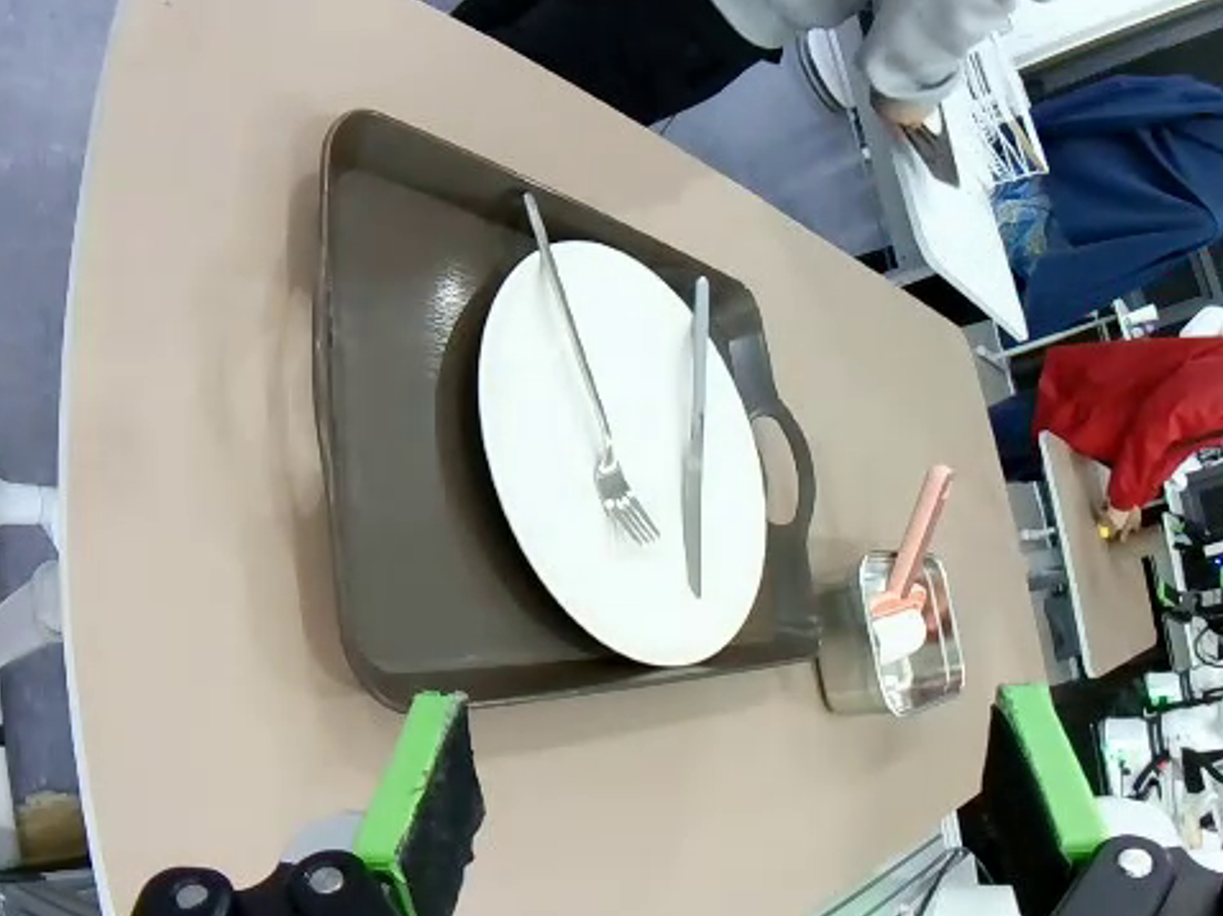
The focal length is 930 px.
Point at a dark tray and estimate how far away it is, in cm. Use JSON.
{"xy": [446, 607], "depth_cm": 41.4}
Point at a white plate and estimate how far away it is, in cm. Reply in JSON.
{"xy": [623, 592], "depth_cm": 50.4}
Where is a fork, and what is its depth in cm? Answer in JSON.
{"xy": [623, 505], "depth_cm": 52.1}
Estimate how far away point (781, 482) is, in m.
0.71
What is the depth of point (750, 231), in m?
0.80
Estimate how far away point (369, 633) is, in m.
0.38
